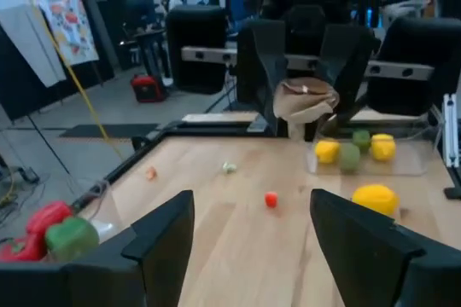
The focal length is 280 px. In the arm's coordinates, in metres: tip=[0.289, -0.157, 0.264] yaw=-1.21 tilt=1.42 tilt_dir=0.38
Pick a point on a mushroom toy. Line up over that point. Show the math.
Mushroom toy: pixel (304, 96)
Where the gripper would land: below the picture
Gap right in the picture ≈ 0.027 m
Gap up in the picture ≈ 0.025 m
Picture right, in the arm's axes = (cos(yaw), sin(yaw)) = (cos(-1.21), sin(-1.21)) = (0.353, -0.936)
Picture up, in the arm's axes = (-sin(yaw), cos(yaw)) = (0.936, 0.353)
Move = gap right × picture right + gap up × picture up = 0.027 × (0.353, -0.936) + 0.025 × (0.936, 0.353) = (0.033, -0.016) m
Goal = tip + move = (0.289, -0.157) + (0.033, -0.016) = (0.322, -0.173) m
Distance to move = √(0.033² + (-0.016)²) = 0.037 m
Already lined up (within 0.02 m)? 0.037 ≥ 0.02, so no
